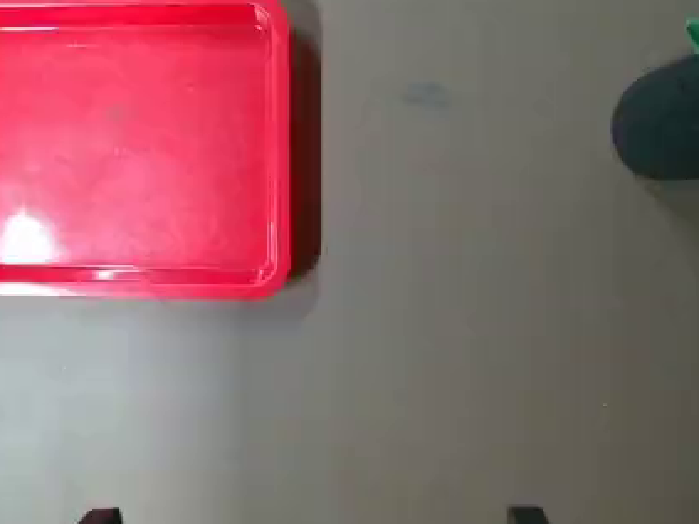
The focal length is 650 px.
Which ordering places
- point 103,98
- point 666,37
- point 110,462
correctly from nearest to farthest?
point 666,37
point 103,98
point 110,462

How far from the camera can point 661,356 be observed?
583 mm

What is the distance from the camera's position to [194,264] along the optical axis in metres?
0.60

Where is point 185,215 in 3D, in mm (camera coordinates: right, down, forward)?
(-150, -42, 600)

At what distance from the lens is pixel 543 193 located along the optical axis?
574 millimetres

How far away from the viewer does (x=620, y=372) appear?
58.8cm

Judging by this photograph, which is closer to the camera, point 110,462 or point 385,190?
point 385,190

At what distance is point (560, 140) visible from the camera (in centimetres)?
56.8

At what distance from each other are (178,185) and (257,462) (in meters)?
0.27

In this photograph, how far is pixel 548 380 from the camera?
594 mm

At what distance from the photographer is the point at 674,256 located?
57.2 centimetres

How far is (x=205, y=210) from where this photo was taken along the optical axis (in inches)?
23.51

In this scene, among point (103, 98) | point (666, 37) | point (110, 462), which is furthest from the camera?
point (110, 462)

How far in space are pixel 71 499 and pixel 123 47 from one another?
17.32 inches

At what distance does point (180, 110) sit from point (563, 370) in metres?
0.42

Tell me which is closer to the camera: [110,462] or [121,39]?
[121,39]

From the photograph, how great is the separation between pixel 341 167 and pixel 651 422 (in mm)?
369

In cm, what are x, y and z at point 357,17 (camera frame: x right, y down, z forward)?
(0.7, -21.1, 56.8)

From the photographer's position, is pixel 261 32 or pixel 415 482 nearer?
pixel 261 32

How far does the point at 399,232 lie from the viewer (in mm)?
588

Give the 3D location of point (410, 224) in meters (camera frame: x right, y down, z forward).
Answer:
(0.055, -0.034, 0.586)

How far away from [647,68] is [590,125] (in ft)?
0.22

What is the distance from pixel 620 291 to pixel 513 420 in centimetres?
15.3
